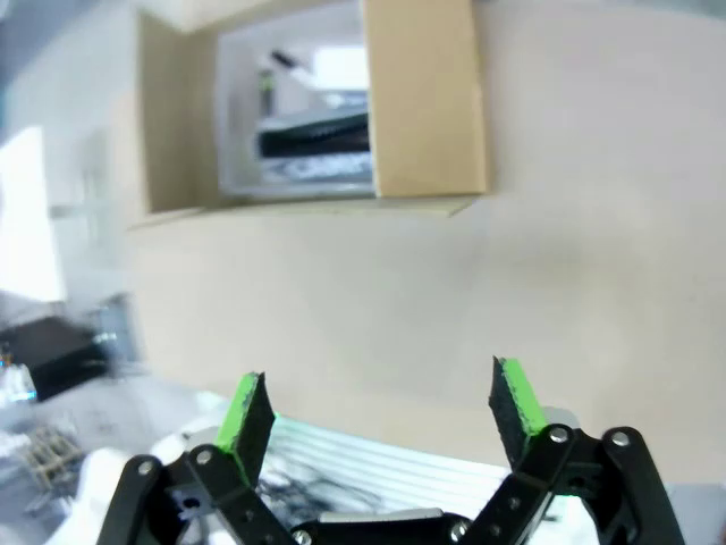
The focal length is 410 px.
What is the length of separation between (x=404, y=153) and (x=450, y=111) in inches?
2.30

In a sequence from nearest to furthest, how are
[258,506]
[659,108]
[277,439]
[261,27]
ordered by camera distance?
[258,506] < [659,108] < [261,27] < [277,439]

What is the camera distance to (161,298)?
75.8 centimetres

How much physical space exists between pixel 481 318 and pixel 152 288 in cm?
63.5

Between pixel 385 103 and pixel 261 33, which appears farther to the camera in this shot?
pixel 261 33

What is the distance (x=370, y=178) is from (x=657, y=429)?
49.4cm

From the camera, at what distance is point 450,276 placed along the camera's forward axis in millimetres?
497

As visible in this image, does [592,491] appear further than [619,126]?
No

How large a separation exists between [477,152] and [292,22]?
0.341 metres

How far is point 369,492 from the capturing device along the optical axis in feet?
2.644

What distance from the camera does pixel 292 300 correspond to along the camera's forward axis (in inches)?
24.03

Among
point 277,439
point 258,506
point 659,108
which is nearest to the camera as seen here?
point 258,506

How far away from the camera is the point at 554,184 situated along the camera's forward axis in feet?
1.377

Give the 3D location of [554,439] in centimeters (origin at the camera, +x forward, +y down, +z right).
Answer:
(10.1, 4.4, 5.3)

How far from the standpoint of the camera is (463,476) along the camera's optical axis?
708 millimetres

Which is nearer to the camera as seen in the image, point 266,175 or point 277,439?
point 266,175

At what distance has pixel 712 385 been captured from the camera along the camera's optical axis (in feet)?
1.204

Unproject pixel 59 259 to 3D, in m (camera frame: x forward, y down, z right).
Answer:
(1.108, -0.073, -1.003)

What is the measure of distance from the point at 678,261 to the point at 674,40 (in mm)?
257

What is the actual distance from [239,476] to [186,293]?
27.04 inches

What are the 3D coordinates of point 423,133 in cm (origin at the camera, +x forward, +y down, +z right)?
(35.6, -13.4, 5.5)

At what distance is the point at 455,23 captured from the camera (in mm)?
321

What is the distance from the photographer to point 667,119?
1.125 feet
